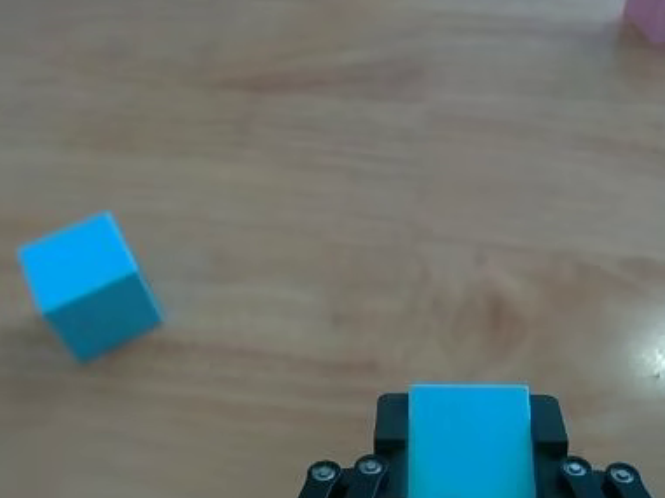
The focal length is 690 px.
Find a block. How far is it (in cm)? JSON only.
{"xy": [89, 290], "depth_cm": 20.9}
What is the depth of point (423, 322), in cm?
23.7
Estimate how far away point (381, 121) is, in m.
0.302
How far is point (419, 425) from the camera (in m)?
0.162
